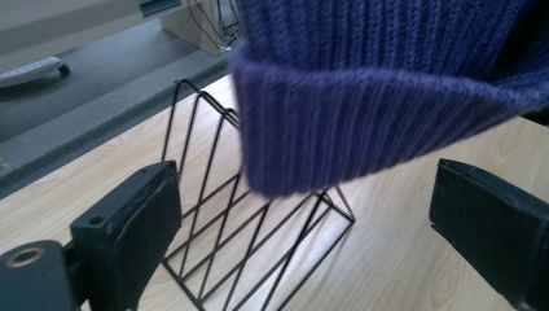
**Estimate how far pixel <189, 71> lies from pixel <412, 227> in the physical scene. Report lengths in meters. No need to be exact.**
About 1.51 m

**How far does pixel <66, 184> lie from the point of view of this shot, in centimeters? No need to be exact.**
About 38 cm

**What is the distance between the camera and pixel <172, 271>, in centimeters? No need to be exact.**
About 30 cm

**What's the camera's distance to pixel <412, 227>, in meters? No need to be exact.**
About 0.34 m

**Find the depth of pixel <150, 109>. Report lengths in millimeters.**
About 1372 mm

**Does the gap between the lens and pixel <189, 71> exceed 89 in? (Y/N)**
N

